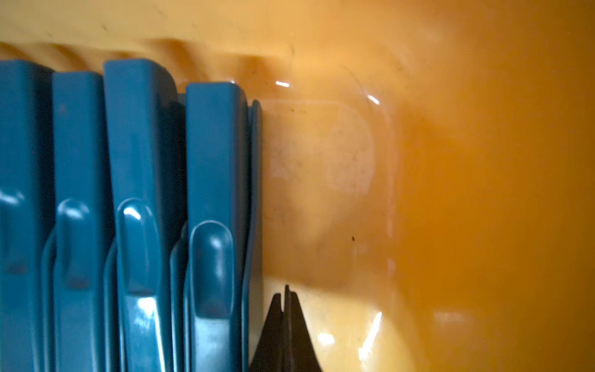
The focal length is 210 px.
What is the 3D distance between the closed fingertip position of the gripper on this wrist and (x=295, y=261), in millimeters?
20

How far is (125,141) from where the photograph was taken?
7.6 cm

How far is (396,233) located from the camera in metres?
0.10

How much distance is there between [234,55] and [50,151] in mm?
85

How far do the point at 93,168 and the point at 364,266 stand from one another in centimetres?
12.4

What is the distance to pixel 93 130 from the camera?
8.0 centimetres

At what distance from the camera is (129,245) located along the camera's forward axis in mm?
79

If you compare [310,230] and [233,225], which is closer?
[233,225]

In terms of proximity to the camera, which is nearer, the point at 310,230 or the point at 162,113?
the point at 162,113

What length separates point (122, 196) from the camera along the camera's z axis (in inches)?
3.02

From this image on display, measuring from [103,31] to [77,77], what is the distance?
0.02m

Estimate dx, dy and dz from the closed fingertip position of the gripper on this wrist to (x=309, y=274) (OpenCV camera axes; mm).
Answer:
(9, -7, 14)

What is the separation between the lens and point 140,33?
0.08 meters

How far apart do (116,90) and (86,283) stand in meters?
0.07

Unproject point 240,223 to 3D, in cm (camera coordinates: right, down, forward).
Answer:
(-1.9, 1.4, 8.1)

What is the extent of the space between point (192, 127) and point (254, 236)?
0.05m

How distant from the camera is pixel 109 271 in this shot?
0.275 ft

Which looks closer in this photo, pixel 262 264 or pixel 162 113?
pixel 162 113

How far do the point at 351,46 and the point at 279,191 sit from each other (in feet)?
0.22

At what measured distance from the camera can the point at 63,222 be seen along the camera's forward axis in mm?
83

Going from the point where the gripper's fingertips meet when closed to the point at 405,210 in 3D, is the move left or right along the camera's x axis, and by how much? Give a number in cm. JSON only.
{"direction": "right", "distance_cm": 5.5}

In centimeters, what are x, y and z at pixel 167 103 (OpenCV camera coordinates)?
(-4.8, -3.0, 8.2)

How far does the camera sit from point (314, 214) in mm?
106

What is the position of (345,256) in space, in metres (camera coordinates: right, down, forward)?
(0.028, 0.034, 0.106)

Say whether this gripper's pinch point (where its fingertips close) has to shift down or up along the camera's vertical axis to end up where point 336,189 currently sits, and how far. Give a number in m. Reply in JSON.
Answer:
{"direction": "up", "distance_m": 0.049}
